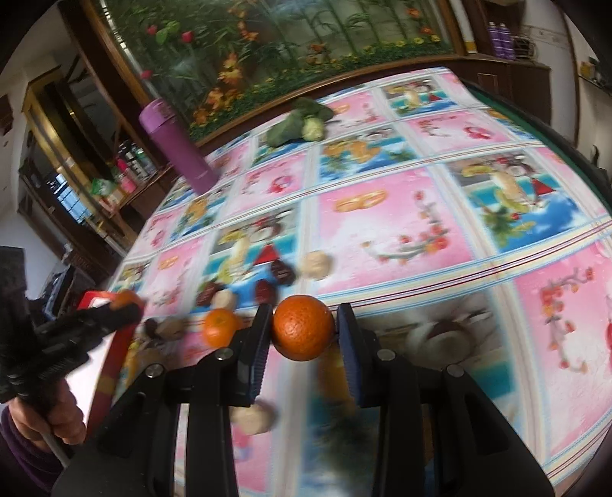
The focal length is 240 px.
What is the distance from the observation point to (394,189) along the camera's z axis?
212 mm

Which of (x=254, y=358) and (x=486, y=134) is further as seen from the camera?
(x=486, y=134)

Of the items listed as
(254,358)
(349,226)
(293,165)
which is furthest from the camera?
(293,165)

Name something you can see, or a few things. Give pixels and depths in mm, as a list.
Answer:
- walnut (254, 418): 114 mm

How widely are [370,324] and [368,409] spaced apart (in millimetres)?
55

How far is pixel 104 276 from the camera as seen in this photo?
2.80 metres

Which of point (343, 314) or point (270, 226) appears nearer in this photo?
point (343, 314)

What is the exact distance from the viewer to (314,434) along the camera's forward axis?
0.349 ft

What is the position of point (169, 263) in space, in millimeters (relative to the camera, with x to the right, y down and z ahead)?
(-203, 17, 316)

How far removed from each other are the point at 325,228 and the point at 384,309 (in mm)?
99

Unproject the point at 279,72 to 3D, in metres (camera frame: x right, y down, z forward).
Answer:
(-0.126, -0.955, 0.979)

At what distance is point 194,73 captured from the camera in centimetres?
95.2

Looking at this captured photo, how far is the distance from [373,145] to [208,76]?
1254mm

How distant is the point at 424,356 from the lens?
4.41 inches

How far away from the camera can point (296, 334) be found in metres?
0.10

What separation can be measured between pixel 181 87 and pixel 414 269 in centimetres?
154.5

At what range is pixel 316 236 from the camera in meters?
0.21

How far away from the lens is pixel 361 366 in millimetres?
73
